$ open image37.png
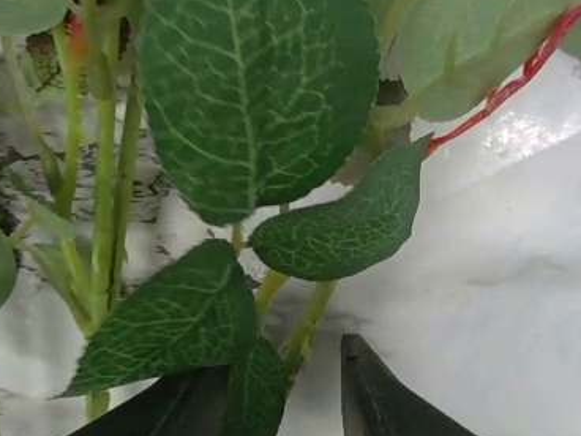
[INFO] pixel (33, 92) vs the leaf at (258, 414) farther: pixel (33, 92)
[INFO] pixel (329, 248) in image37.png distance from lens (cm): 11.2
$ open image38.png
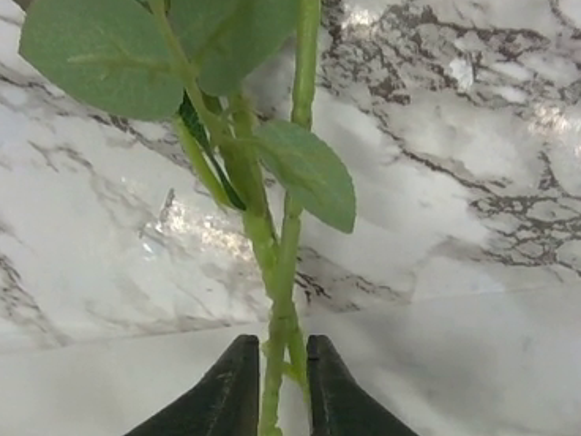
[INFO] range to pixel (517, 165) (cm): 15.9
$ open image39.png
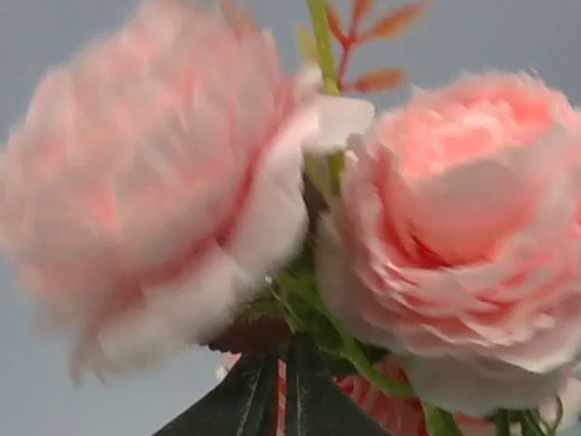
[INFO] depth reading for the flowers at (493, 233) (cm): 12.4
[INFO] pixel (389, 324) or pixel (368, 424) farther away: pixel (389, 324)
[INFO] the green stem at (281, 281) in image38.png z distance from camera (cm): 16.9
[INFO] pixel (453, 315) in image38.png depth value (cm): 17.2
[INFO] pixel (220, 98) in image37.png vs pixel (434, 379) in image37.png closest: pixel (220, 98) in image37.png
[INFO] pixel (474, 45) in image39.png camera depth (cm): 51.8
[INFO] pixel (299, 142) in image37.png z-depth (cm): 9.5
